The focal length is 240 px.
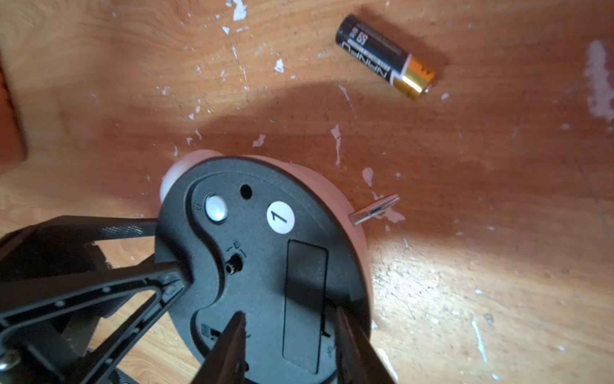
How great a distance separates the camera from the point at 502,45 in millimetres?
105

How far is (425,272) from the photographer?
0.437 feet

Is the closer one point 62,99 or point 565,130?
point 565,130

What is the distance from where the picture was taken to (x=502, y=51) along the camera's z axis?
105 millimetres

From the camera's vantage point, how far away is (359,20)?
11.2cm

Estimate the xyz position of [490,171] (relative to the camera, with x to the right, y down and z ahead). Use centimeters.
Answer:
(8.2, -0.9, 11.4)

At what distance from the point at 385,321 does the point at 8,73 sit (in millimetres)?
487

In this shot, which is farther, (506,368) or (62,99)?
(62,99)

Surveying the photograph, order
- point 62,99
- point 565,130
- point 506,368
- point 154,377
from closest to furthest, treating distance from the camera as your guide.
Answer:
1. point 565,130
2. point 506,368
3. point 62,99
4. point 154,377

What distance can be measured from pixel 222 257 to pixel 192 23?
150 millimetres

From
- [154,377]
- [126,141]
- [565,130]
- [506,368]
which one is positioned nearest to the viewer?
[565,130]

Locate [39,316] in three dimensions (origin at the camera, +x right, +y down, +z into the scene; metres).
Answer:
(-0.112, 0.049, 0.095)

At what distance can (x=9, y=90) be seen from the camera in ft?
0.923

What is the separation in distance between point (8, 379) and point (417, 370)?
0.633ft

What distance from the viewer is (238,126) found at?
0.527ft

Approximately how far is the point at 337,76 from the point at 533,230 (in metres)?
0.113

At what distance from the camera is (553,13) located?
9.8 centimetres

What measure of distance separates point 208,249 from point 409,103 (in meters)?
0.119

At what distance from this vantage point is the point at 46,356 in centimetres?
10.2

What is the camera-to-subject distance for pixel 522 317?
12.1cm

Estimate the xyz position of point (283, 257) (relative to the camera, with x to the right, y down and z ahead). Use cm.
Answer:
(-1.0, 2.6, 10.3)

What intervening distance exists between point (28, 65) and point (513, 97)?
1.456 ft
